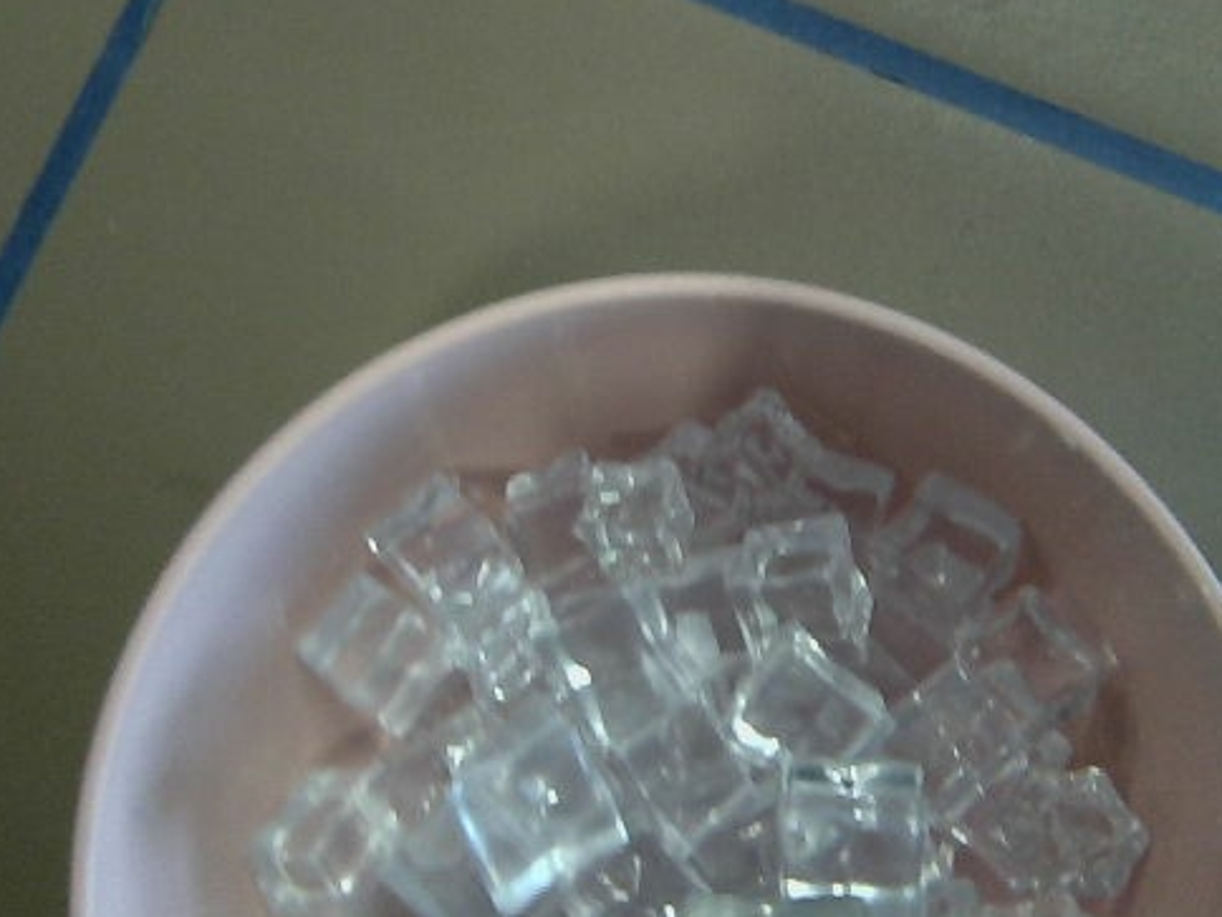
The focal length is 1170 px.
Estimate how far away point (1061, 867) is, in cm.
23.6
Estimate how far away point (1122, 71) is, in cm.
30.4
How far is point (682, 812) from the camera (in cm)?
23.6
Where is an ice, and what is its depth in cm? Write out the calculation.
Pixel: (854, 824)
Opposite edges: (783, 845), (927, 845)
Size in the image = 927 - 783 = 144 px
Real size ≈ 2.9 cm
Depth = focal length · real size / size in the image = 1170 · 2.9 / 144 = 23.6 cm
